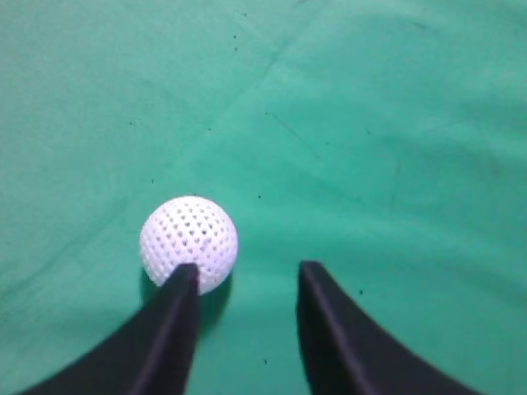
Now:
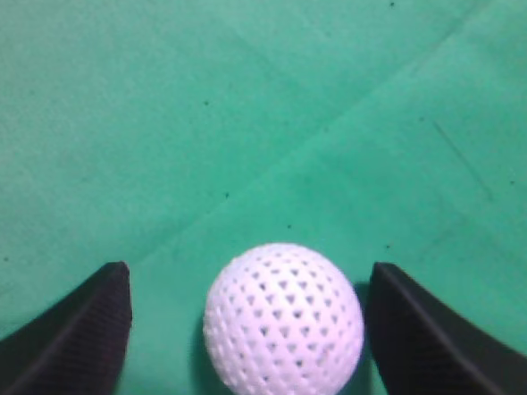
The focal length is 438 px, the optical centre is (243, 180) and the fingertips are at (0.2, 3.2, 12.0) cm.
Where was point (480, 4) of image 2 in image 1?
[289, 43]
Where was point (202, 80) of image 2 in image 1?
[126, 110]
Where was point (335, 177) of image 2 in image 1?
[219, 158]
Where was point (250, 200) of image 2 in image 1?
[167, 181]
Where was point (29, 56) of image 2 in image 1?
[14, 110]
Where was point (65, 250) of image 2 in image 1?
[49, 231]
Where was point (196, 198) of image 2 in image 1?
[132, 185]
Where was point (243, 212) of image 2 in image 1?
[164, 189]
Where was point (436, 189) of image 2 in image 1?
[282, 155]
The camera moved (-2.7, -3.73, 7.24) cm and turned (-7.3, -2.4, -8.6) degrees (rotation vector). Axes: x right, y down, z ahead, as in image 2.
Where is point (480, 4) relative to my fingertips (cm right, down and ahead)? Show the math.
Match in image 1: (289, 43)
Lens distortion: small
Corrected for the turn = (289, 43) rotated by (7.3, 2.4, 8.6) degrees = (336, -12)
Parallax in x = 336 − 480 = -144 px
Pixels from centre = 336 − 243 = 93 px
Depth = (focal length × move right − pixels from centre × move ahead) ÷ parallax = (438 × (-2.7) − 93 × 7.24) ÷ (-144) = (-1182.6 − 673.32) ÷ (-144) = -1855.92 ÷ (-144) = 12.9 cm
Right of the camera = (x − centre x) × depth ÷ focal length = (480 − 243) × 12.9 ÷ 438 = 7.0 cm
Down from the camera = (y − centre y) × depth ÷ focal length = (4 − 180) × 12.9 ÷ 438 = -5.2 cm
Offset = (right, down, depth) − fingertips = (7.0, -5.2, 12.9) − (0.2, 3.2, 12.0) = (6.8, -8.4, 0.9) cm
Between the fingers? no
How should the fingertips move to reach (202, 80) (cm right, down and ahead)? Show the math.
Match in image 1: (126, 110)
Lens distortion: small
Corrected for the turn = (126, 110) rotated by (7.3, 2.4, 8.6) degrees = (158, 37)
Parallax in x = 158 − 202 = -44 px
Pixels from centre = 158 − 243 = -85 px
Depth = (focal length × move right − pixels from centre × move ahead) ÷ parallax = (438 × (-2.7) − (-85) × 7.24) ÷ (-44) = (-1182.6 − (-615.4)) ÷ (-44) = -567.2 ÷ (-44) = 12.9 cm
Right of the camera = (x − centre x) × depth ÷ focal length = (202 − 243) × 12.9 ÷ 438 = -1.2 cm
Down from the camera = (y − centre y) × depth ÷ focal length = (80 − 180) × 12.9 ÷ 438 = -2.9 cm
Offset = (right, down, depth) − fingertips = (-1.2, -2.9, 12.9) − (0.2, 3.2, 12.0) = (-1.4, -6.1, 0.9) cm
Between the fingers? no
